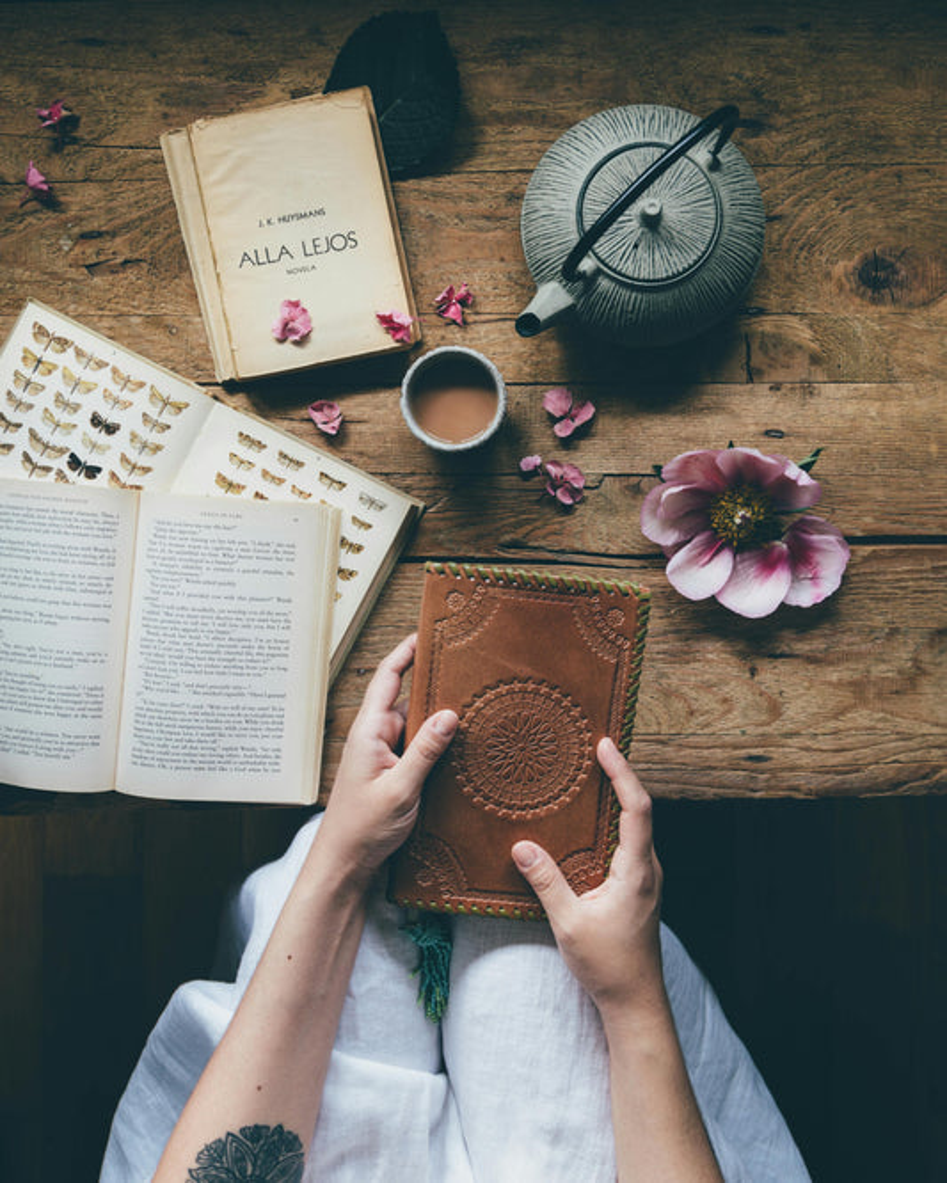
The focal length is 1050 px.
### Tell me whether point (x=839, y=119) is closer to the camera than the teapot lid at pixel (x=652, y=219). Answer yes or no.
No.

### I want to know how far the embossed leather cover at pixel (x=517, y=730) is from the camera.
65.0 cm.

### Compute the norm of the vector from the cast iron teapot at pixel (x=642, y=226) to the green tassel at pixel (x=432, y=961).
48.2 cm.

